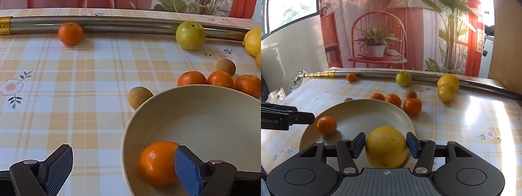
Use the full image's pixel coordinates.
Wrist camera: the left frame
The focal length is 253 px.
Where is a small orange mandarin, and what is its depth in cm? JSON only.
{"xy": [157, 162], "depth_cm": 18.5}
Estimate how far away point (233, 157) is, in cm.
23.0
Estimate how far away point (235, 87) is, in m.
0.301
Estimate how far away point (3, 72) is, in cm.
31.1
